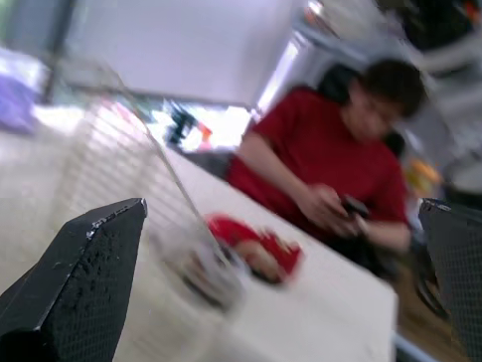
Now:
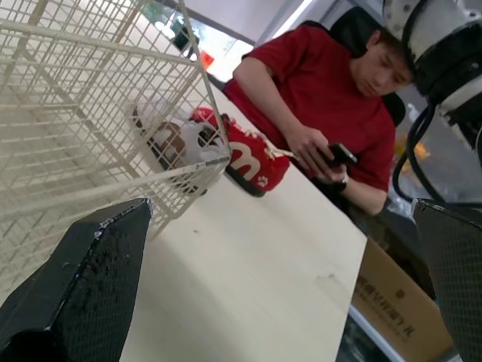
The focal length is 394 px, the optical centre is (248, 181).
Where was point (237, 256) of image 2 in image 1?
[272, 361]
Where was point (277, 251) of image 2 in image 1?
[309, 340]
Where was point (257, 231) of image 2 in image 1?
[287, 325]
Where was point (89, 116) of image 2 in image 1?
hidden
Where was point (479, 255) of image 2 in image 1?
on the gripper
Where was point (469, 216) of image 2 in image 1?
on the gripper
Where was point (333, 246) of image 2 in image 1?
[363, 313]
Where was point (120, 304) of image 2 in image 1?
on the gripper
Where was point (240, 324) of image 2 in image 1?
out of view
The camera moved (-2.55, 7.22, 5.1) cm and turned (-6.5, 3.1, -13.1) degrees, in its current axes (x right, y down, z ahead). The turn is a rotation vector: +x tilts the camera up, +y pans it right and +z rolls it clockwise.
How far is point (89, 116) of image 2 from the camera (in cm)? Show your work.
Same point in image 1: hidden, so can't triangulate
Depth by eye ~ 39.2 cm
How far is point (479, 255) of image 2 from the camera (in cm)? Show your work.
Same point in image 1: it moves with the camera, so can't triangulate
Depth by eye ~ 7.4 cm
